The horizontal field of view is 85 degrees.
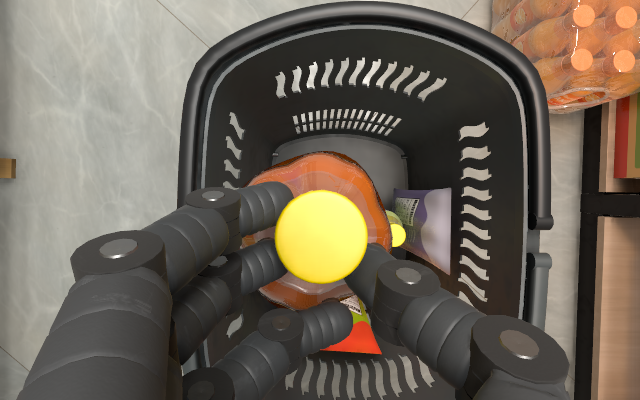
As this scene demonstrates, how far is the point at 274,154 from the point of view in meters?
0.701

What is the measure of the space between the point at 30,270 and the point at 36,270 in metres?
0.012

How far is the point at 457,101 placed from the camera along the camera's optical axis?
44.4cm

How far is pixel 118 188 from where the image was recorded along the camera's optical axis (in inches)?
28.69

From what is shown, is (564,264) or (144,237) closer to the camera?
(144,237)

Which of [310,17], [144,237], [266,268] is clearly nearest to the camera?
[144,237]

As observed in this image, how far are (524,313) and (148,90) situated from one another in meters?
0.753

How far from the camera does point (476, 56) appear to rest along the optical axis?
1.153 feet

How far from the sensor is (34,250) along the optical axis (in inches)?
28.72

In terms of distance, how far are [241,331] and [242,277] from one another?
0.391m

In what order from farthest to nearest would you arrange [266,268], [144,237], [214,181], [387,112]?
[387,112]
[214,181]
[266,268]
[144,237]

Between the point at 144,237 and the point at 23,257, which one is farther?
the point at 23,257

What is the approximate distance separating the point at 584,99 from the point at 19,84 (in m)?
1.106

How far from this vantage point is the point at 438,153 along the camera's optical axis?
0.561 meters

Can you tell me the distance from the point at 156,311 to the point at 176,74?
2.509 feet

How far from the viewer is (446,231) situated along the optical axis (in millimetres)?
461

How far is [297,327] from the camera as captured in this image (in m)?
0.121

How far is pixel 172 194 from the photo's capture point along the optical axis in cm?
73.1

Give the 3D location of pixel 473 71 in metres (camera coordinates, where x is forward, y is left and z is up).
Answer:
(0.375, -0.164, 0.137)

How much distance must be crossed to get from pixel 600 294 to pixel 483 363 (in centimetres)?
79.8

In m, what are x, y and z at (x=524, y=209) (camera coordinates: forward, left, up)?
(0.357, -0.208, -0.010)

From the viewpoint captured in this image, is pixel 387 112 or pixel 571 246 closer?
pixel 387 112

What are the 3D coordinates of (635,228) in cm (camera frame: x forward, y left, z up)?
(67.5, -60.6, -5.5)
